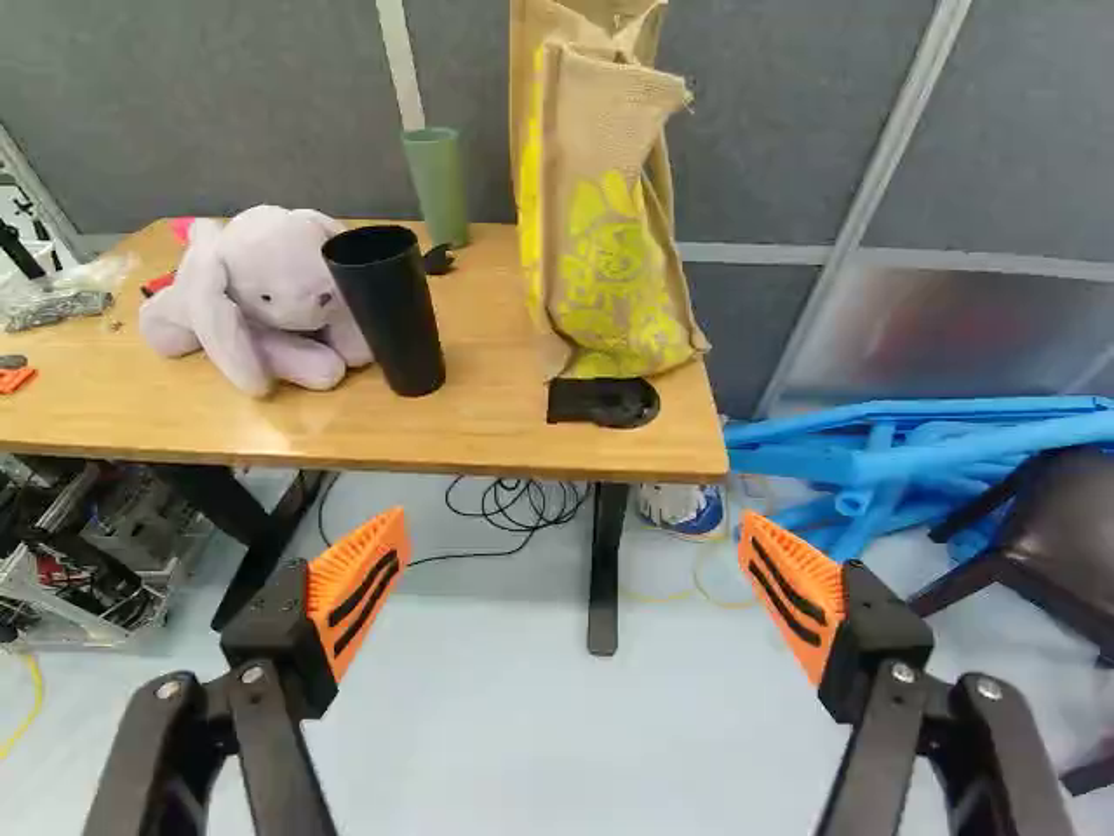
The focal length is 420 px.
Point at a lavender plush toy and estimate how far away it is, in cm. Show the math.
Position in the image: (253, 296)
Opposite edges: (230, 222), (266, 392)
Apparent span = √((266 - 230)² + (392 - 222)²) = 174 px
Physical span ≈ 17.1 cm
Distance from the camera = focal length · physical span / apparent span = 420 · 17.1 / 174 = 41.3 cm
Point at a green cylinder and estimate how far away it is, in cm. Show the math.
Position in the image: (430, 148)
Opposite edges: (417, 190), (464, 185)
Apparent span = √((464 - 417)² + (190 - 185)²) = 47 px
Physical span ≈ 7.5 cm
Distance from the camera = focal length · physical span / apparent span = 420 · 7.5 / 47 = 67.0 cm
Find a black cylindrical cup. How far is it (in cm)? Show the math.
Position in the image: (404, 343)
Opposite edges: (358, 326), (428, 291)
Apparent span = √((428 - 358)² + (326 - 291)²) = 78 px
Physical span ≈ 7.5 cm
Distance from the camera = focal length · physical span / apparent span = 420 · 7.5 / 78 = 40.4 cm
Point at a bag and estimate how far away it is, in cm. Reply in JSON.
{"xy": [610, 305], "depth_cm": 41.8}
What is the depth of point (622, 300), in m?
0.42
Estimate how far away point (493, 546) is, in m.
1.11
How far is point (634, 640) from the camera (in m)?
0.95
